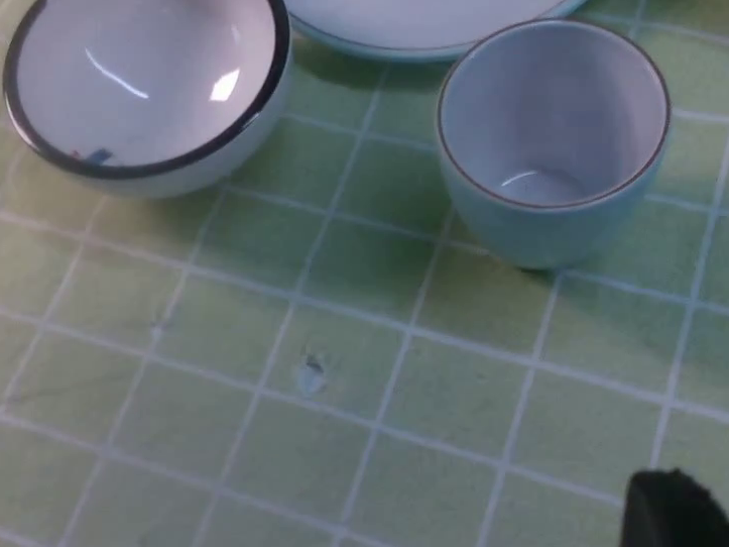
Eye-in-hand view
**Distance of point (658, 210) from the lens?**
0.354 m

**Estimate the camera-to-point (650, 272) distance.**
0.344 m

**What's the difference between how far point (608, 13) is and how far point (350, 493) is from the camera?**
0.070 m

